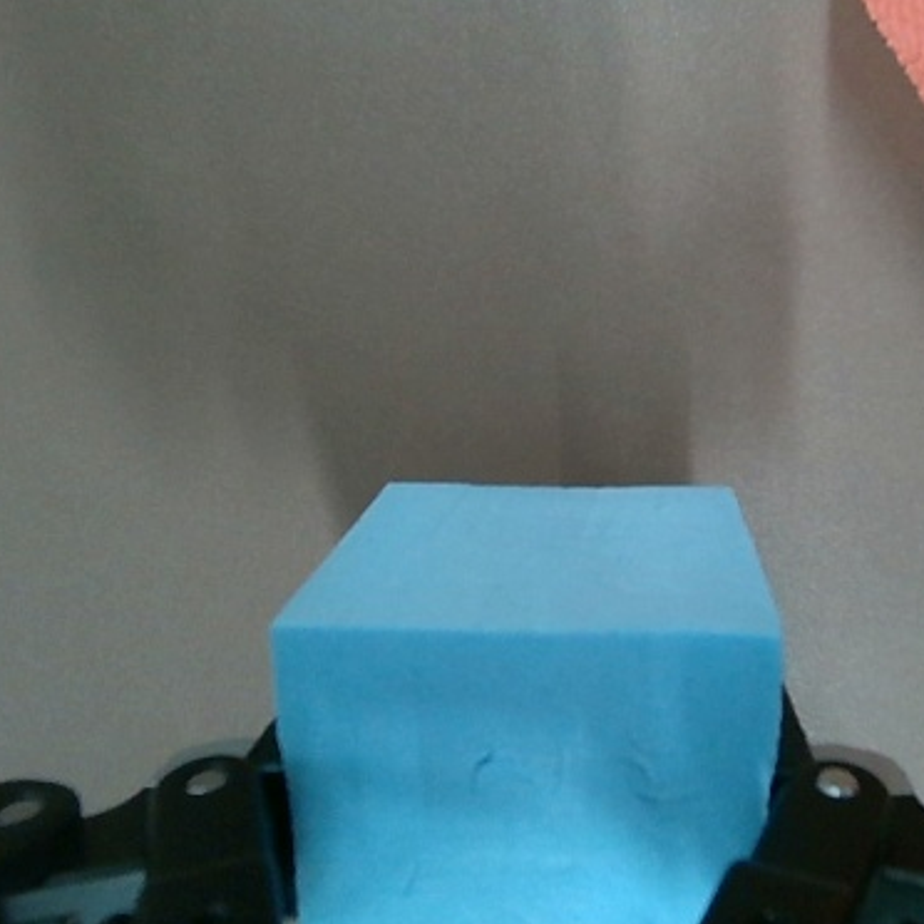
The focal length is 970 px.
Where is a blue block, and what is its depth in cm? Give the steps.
Position in the image: (532, 674)
Edges: (279, 715), (778, 715)
Apparent size = 778 - 279 = 499 px
Real size ≈ 5.6 cm
Depth = focal length × real size / apparent size = 970 × 5.6 / 499 = 10.9 cm
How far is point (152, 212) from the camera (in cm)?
18.3
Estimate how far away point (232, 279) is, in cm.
18.6
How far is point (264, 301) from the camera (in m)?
0.19
